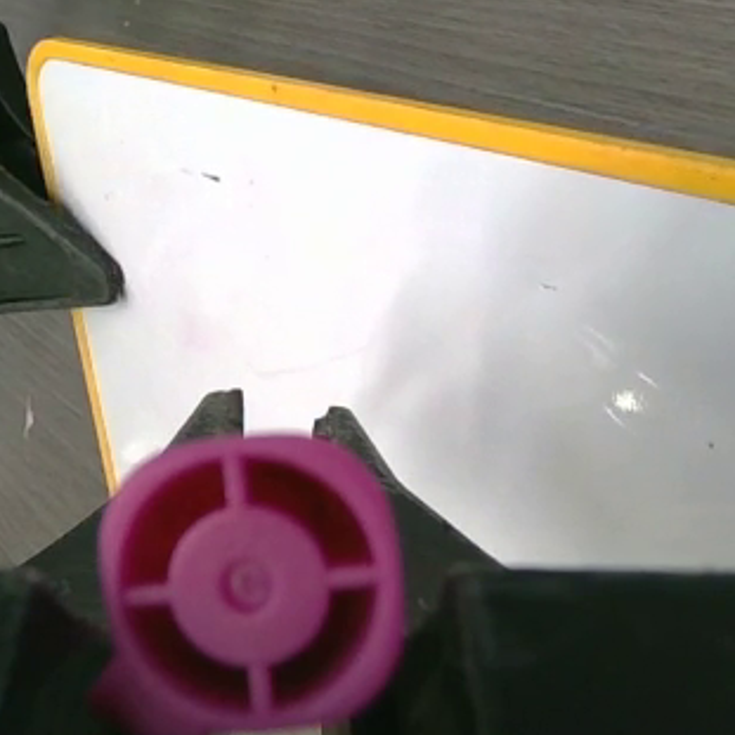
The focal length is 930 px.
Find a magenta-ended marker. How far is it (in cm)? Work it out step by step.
Position in the image: (251, 549)
Edges: (248, 438), (248, 729)
Size in pixels = 729 - 438 = 291 px
Physical size ≈ 1.6 cm
Distance from the camera = focal length * physical size / size in pixels = 930 * 1.6 / 291 = 5.1 cm
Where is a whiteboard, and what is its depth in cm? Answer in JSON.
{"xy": [613, 372], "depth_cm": 17.7}
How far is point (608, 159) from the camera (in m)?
0.16
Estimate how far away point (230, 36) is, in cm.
46.1
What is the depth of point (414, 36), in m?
0.38
